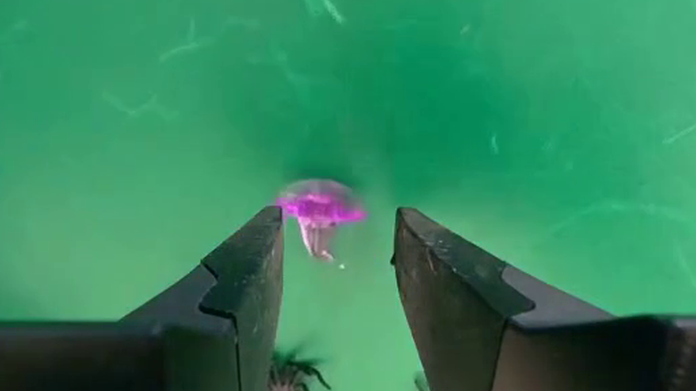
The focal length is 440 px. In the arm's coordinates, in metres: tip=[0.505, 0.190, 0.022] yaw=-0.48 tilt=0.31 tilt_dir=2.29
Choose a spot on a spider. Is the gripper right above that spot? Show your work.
Spider: at (291, 370)
Spot straight below the gripper: (359, 212)
Gap right in the picture: about -0.020 m
Gap up in the picture: about -0.055 m
Picture right, in the arm's axes = (cos(yaw), sin(yaw)) = (cos(-0.48), sin(-0.48)) = (0.887, -0.462)
Picture up, in the arm's axes = (-sin(yaw), cos(yaw)) = (0.462, 0.887)
Move = gap right * picture right + gap up * picture up = -0.020 * (0.887, -0.462) + (-0.055) * (0.462, 0.887) = (-0.043, -0.040) m
Target = tip + move = (0.505, 0.190) + (-0.043, -0.040) = (0.462, 0.150) m
Length of the move = sqrt((-0.043)^2 + (-0.040)^2) = 0.059 m
Lined up (within 0.02 m)? 0.059 >= 0.02, so no
